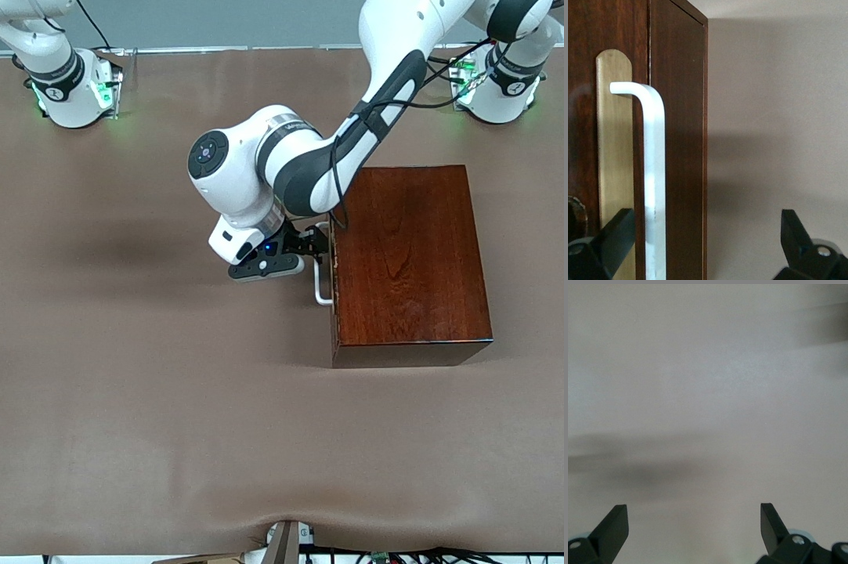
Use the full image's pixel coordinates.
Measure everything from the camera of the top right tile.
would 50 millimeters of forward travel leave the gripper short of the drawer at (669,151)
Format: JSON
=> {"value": true}
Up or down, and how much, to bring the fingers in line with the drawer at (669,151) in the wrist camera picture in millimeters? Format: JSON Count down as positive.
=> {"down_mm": -35}
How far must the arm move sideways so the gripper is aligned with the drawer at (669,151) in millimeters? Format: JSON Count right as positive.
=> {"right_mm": -38}
